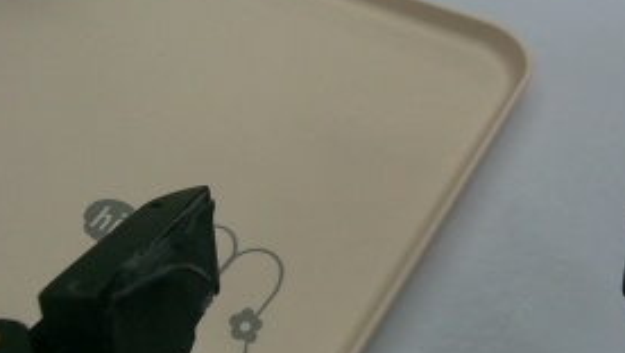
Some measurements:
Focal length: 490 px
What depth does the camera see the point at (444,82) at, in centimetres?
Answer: Roughly 23.9 cm from the viewpoint.
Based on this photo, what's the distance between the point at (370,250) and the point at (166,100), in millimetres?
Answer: 129 mm
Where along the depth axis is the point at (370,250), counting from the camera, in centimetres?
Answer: Depth: 18.8 cm.
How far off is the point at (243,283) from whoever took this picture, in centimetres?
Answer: 18.6 cm, roughly.
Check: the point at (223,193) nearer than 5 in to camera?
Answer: no
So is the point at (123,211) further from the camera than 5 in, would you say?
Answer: yes
